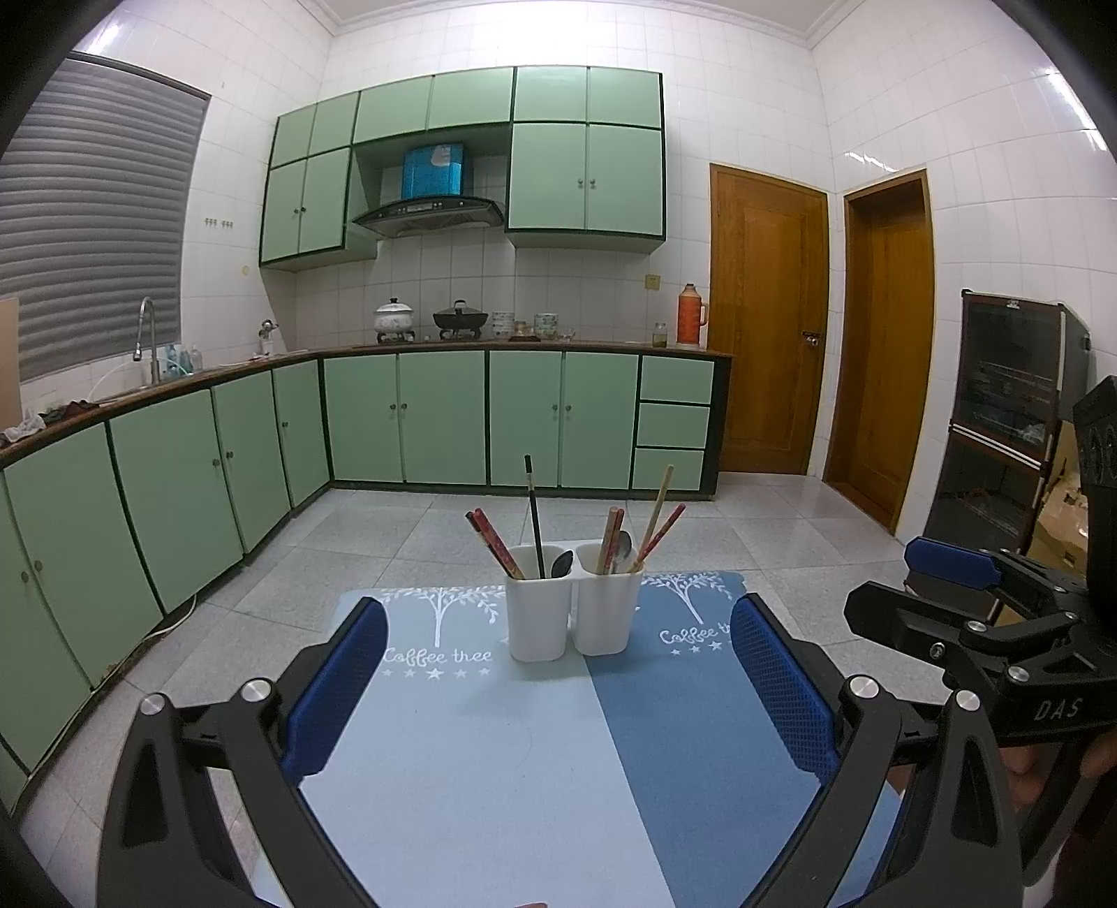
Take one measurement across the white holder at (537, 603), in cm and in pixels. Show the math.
Physical span ≈ 6.7 cm
Edge pixels: (506, 603), (570, 603)
Apparent span = 570 − 506 = 64 px
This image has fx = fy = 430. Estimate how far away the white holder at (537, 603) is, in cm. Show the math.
Depth = focal length × physical span ÷ apparent span = 430 × 6.7 ÷ 64 = 45.0 cm
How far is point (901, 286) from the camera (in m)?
1.729
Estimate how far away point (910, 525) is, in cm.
166.3
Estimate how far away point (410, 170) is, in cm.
183.6
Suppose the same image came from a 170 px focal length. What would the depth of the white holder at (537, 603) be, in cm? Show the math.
Depth = focal length × physical span ÷ apparent span = 170 × 6.7 ÷ 64 = 17.8 cm
